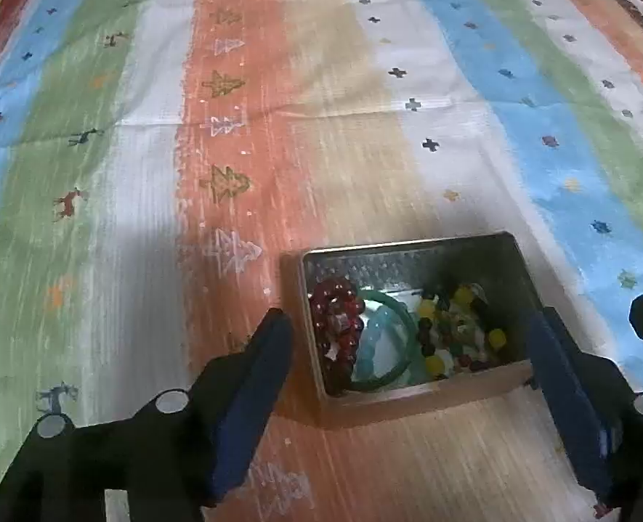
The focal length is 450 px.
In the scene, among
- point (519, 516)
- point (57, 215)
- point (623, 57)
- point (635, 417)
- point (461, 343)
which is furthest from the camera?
point (623, 57)

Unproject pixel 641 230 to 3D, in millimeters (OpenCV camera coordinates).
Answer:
(313, -23, 358)

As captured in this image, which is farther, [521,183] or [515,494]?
[521,183]

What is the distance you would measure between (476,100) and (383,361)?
0.304 m

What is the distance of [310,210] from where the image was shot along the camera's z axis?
34.7 centimetres

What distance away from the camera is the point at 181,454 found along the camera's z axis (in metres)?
0.075

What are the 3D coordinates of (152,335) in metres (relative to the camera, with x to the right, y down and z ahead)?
(-0.113, 0.051, 0.280)

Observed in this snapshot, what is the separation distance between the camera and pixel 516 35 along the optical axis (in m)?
0.523

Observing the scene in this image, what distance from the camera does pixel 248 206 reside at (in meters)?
0.340

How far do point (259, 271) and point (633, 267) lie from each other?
0.325 meters

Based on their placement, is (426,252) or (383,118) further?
(383,118)

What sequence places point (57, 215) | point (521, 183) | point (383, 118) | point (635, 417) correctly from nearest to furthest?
point (635, 417) → point (57, 215) → point (521, 183) → point (383, 118)

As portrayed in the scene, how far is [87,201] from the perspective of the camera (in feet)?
1.090

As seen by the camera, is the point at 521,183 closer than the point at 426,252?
No

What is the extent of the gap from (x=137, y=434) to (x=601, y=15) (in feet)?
2.984

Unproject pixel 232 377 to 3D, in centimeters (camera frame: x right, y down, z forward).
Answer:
(-2.0, 2.5, 9.5)

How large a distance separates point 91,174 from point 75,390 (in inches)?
7.18

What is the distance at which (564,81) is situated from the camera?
0.477 meters

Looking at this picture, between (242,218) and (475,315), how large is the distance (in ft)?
0.609

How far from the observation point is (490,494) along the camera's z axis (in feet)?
0.774

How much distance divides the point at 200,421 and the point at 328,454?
0.636ft

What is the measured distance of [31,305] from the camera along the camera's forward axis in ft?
0.928

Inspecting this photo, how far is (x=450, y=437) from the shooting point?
0.856 ft
